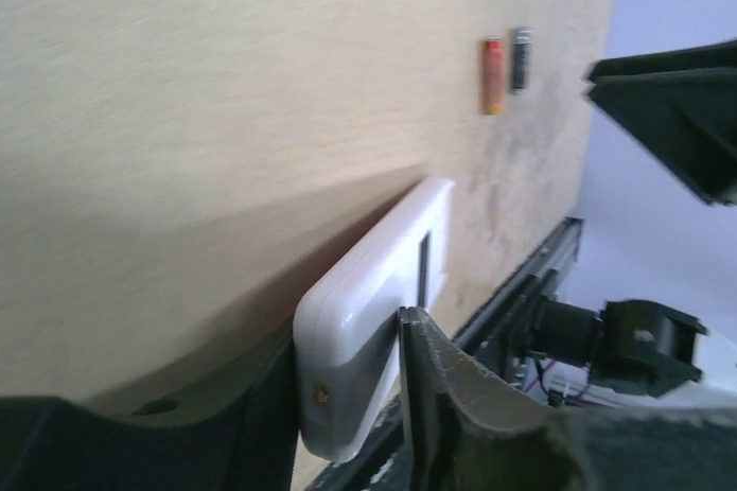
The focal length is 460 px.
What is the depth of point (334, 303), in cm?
11.7
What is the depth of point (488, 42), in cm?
24.9
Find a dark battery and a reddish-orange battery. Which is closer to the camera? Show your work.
Dark battery: at (522, 34), depth ≈ 29.1 cm
Reddish-orange battery: at (494, 82), depth ≈ 26.2 cm
Depths: 26.2 < 29.1
Closer to the camera: reddish-orange battery
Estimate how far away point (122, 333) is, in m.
0.106
